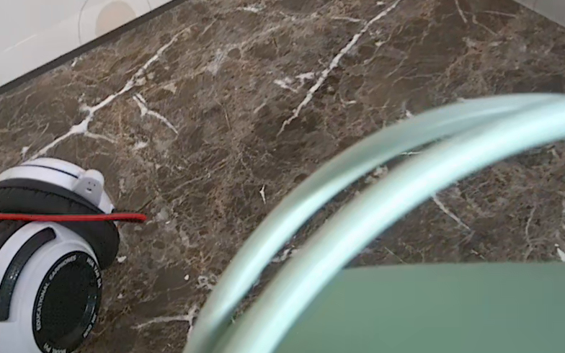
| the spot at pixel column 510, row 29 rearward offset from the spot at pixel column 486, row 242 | 16.6 cm |
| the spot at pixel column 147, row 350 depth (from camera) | 34.4 cm |
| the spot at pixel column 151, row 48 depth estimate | 53.3 cm |
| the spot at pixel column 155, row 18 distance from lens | 56.1 cm |
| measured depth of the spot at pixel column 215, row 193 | 43.1 cm |
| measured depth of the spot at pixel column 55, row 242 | 29.3 cm |
